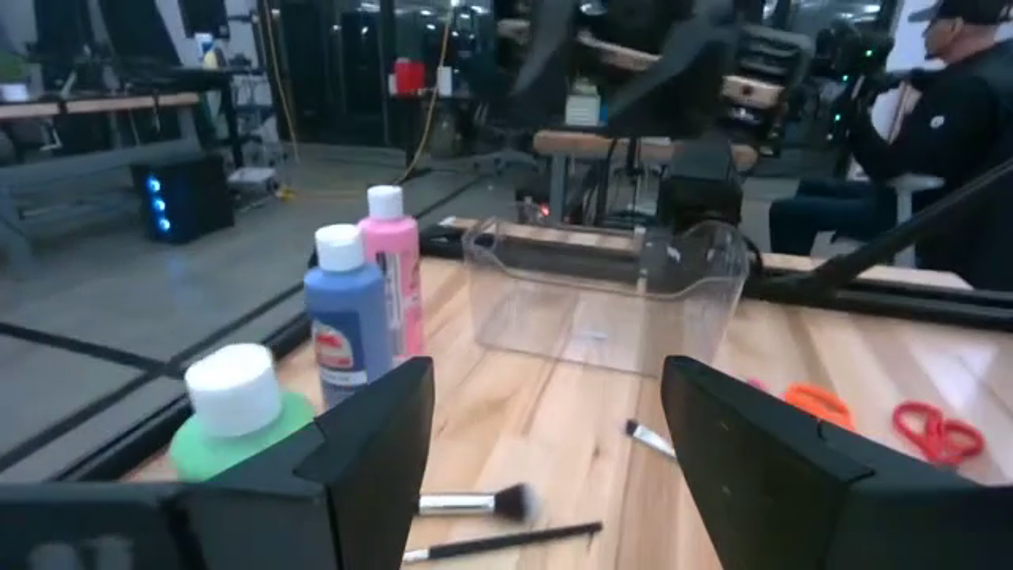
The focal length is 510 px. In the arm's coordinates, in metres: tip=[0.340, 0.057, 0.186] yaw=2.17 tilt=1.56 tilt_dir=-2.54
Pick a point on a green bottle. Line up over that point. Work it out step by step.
Green bottle: pixel (247, 414)
Spot straight below the gripper: below the image
Gap right in the image ~ -0.100 m
Gap up in the image ~ 0.052 m
Image right, in the arm's axes = (cos(yaw), sin(yaw)) = (cos(2.17), sin(2.17)) = (-0.564, 0.826)
Image up, in the arm's axes = (-sin(yaw), cos(yaw)) = (-0.826, -0.564)
Move = gap right * image right + gap up * image up = -0.100 * (-0.564, 0.826) + 0.052 * (-0.826, -0.564) = (0.013, -0.112) m
New position = tip + move = (0.340, 0.057) + (0.013, -0.112) = (0.353, -0.055) m
Length of the move = sqrt(0.013**2 + (-0.112)**2) = 0.113 m
Lined up before the move (within 0.02 m)? 0.113 >= 0.02, so no
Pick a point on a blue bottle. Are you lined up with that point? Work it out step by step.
Blue bottle: pixel (345, 301)
Spot straight below the gripper: below the image
Gap right in the image ~ -0.110 m
Gap up in the image ~ 0.189 m
Image right, in the arm's axes = (cos(yaw), sin(yaw)) = (cos(2.17), sin(2.17)) = (-0.564, 0.826)
Image up, in the arm's axes = (-sin(yaw), cos(yaw)) = (-0.826, -0.564)
Move = gap right * image right + gap up * image up = -0.110 * (-0.564, 0.826) + 0.189 * (-0.826, -0.564) = (-0.094, -0.197) m
New position = tip + move = (0.340, 0.057) + (-0.094, -0.197) = (0.246, -0.140) m
Length of the move = sqrt((-0.094)**2 + (-0.197)**2) = 0.218 m
Lined up (within 0.02 m)? 0.218 >= 0.02, so no
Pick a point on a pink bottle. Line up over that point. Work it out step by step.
Pink bottle: pixel (388, 228)
Spot straight below the gripper: below the image
Gap right in the image ~ -0.108 m
Gap up in the image ~ 0.300 m
Image right, in the arm's axes = (cos(yaw), sin(yaw)) = (cos(2.17), sin(2.17)) = (-0.564, 0.826)
Image up, in the arm's axes = (-sin(yaw), cos(yaw)) = (-0.826, -0.564)
Move = gap right * image right + gap up * image up = -0.108 * (-0.564, 0.826) + 0.300 * (-0.826, -0.564) = (-0.187, -0.258) m
New position = tip + move = (0.340, 0.057) + (-0.187, -0.258) = (0.153, -0.201) m
Length of the move = sqrt((-0.187)**2 + (-0.258)**2) = 0.319 m
Lined up before the move (within 0.02 m)? 0.319 >= 0.02, so no
